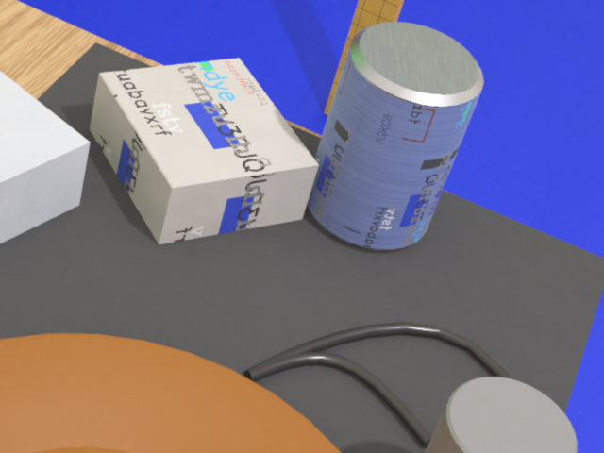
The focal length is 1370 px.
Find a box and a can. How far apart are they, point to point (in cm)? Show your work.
Box: pixel (201, 149), depth ≈ 73.8 cm
Can: pixel (393, 134), depth ≈ 71.8 cm
Offset in the image plane ≈ 10.2 cm
Depth offset = 73.8 - 71.8 = 2.0 cm
Distance = √(offset in the image plane² + depth offset²) = √(10.2² + 2.0²) = 10.4 cm
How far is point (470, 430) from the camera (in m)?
0.571
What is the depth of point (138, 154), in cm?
74.0
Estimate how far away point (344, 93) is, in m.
0.730
